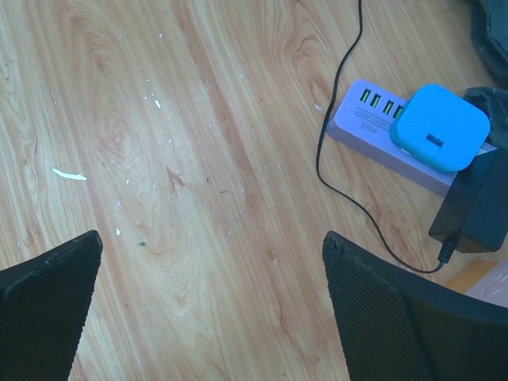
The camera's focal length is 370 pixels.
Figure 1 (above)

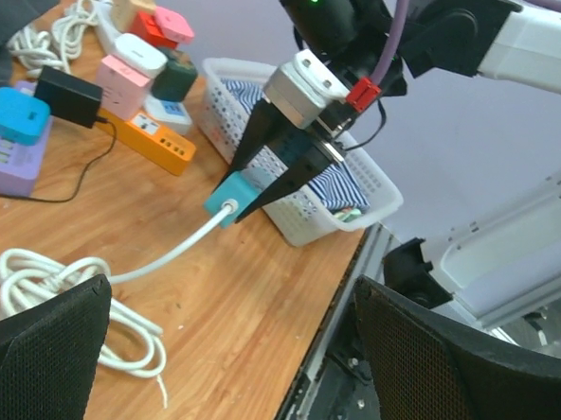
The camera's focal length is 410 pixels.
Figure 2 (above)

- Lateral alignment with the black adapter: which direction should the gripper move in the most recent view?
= left
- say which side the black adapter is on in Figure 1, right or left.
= right
